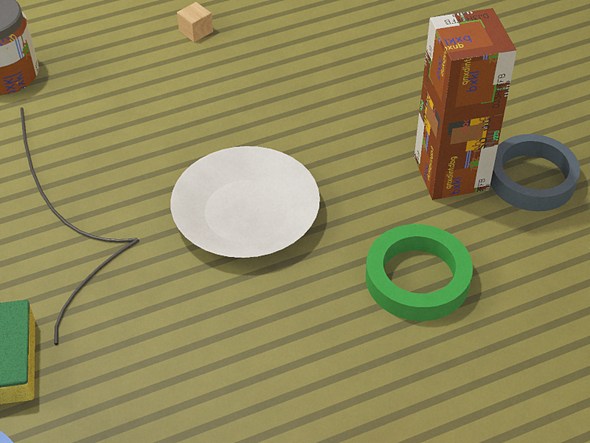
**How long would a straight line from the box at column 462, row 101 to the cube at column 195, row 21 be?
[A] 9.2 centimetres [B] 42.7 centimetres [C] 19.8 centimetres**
B

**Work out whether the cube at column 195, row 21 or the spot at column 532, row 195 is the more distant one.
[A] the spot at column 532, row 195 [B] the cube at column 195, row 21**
B

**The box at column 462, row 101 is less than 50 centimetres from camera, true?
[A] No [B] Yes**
A

